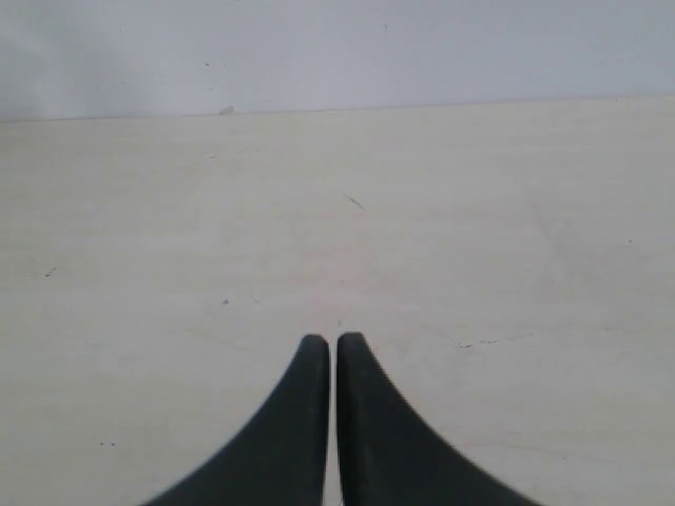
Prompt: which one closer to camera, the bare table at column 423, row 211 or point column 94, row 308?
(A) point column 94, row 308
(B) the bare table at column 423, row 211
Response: (A)

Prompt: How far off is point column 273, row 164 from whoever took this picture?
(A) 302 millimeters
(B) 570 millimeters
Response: (B)

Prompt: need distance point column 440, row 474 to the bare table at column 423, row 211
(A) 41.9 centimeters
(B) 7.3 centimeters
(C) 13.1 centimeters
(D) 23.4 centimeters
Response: (A)

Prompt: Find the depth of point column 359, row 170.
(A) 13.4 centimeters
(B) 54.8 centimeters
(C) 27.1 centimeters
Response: (B)

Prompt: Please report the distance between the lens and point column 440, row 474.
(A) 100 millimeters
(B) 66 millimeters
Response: (B)

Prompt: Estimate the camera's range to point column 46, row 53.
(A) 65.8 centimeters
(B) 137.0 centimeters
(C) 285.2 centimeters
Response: (A)

